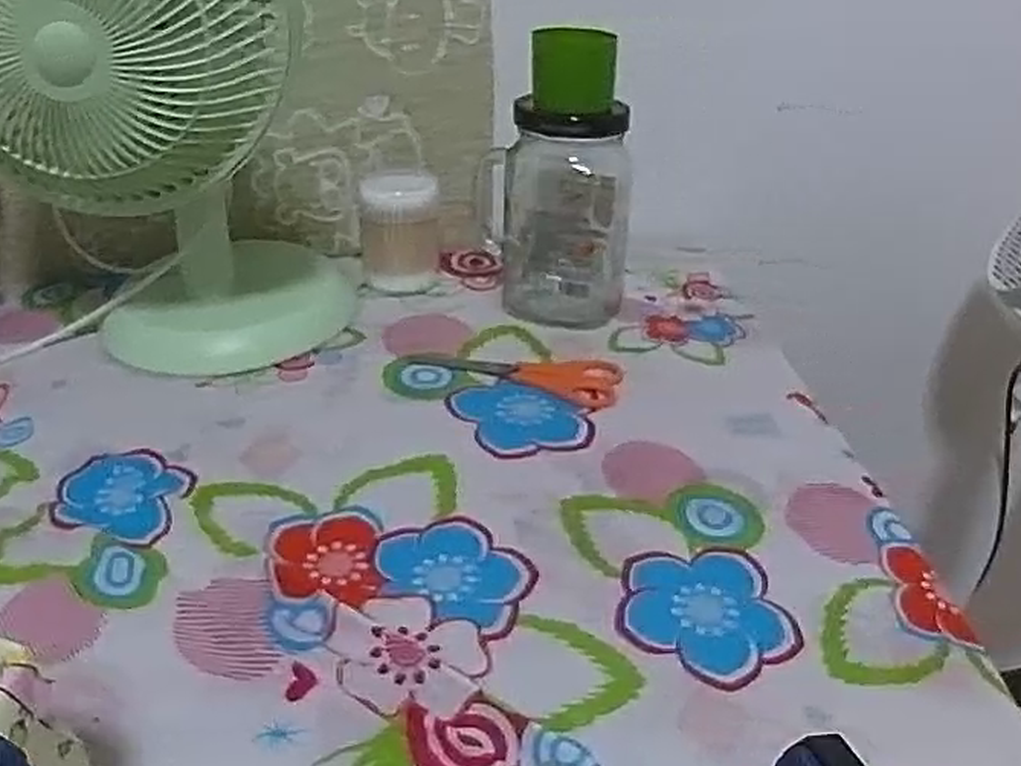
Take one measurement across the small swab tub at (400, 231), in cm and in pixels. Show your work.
Real size ≈ 8.5 cm
Opposite edges: (398, 171), (402, 293)
Size in the image = √((402 − 398)² + (293 − 171)²) = 122 px
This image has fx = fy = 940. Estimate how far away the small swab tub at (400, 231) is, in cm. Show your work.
Distance = focal length × real size ÷ size in the image = 940 × 8.5 ÷ 122 = 65.5 cm
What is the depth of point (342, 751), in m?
0.333
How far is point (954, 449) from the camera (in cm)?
85.2
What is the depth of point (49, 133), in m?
0.441
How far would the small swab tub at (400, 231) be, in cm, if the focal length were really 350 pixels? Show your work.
Distance = focal length × real size ÷ size in the image = 350 × 8.5 ÷ 122 = 24.4 cm
